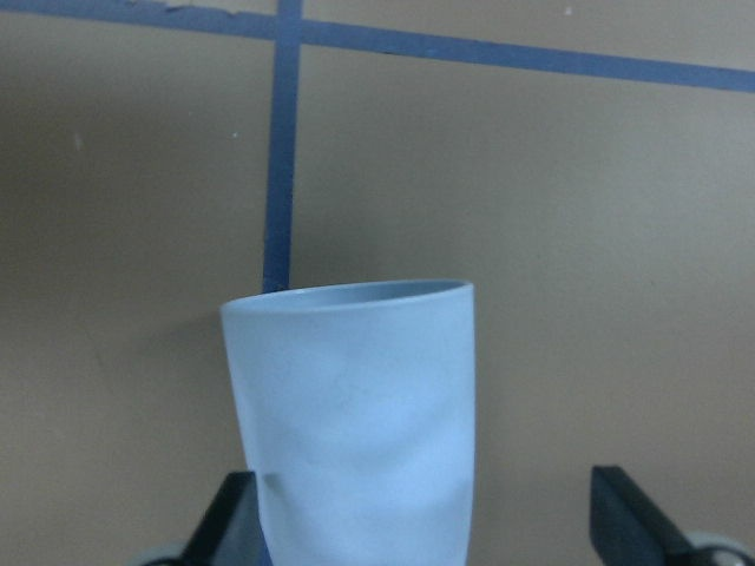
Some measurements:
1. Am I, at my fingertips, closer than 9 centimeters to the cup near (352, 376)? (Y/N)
Y.
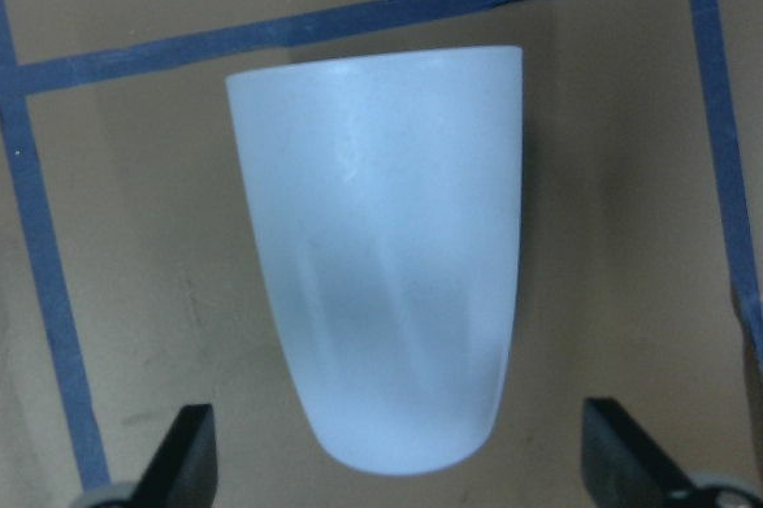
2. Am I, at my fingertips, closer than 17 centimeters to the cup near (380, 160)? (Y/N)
Y.
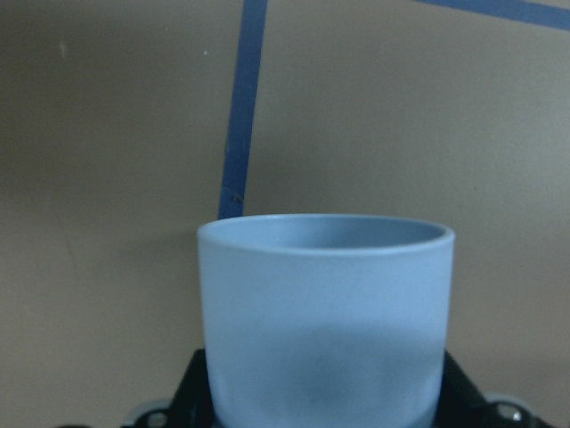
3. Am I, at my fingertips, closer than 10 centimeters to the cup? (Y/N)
Y.
